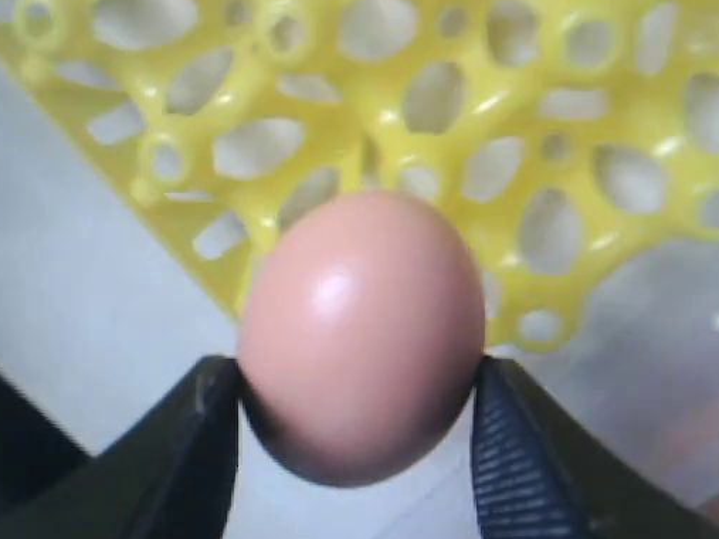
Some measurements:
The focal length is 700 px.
Q1. From where this photo was taken, how far away is pixel 319,430? No need to be exact. Write numbers in words.
A1. Ninety-two millimetres.

Q2. Can you tell how far pixel 268,7 is from the camera? No need to be exact. Write numbers in words.
A2. One hundred sixty-one millimetres.

Q3. I need the actual distance from pixel 607,325 to pixel 190,448, not the on-screen one. No need to be exact. Write numbers in words.
A3. One hundred sixty-five millimetres.

Q4. Find the distance between pixel 607,325 and the camera. No need to be exact. Write numbers in words.
A4. Two hundred nineteen millimetres.

